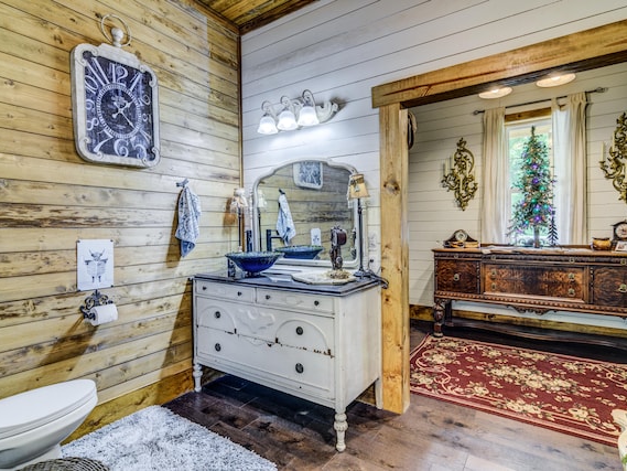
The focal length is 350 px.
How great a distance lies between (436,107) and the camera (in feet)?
13.7

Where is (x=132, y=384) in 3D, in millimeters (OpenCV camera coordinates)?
(-1211, 996, 2324)

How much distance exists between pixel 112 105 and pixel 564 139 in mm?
4023

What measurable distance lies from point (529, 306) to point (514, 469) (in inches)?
74.3

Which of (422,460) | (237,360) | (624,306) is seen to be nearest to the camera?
(422,460)

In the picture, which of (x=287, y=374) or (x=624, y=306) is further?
(x=624, y=306)

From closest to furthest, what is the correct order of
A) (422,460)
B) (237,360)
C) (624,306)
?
(422,460)
(237,360)
(624,306)

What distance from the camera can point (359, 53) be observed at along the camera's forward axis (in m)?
2.41

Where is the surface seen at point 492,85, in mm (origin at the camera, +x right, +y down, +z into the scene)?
(1036, -871, 2020)

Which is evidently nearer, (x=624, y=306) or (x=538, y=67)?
(x=538, y=67)

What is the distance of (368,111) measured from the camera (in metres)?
2.38

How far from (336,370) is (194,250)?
1.46 metres

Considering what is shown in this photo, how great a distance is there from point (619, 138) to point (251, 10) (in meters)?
3.55

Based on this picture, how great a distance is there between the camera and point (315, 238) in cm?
276

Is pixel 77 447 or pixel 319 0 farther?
pixel 319 0

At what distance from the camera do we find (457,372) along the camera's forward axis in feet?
9.44

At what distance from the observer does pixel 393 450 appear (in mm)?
1922

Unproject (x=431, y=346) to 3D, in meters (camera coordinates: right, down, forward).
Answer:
(1.18, 1.11, 3.47)

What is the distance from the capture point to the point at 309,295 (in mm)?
2045

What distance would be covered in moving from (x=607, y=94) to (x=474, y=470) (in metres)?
3.62

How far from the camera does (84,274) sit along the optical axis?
6.78ft

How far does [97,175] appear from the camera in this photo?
214cm

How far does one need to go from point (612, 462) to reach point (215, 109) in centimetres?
339
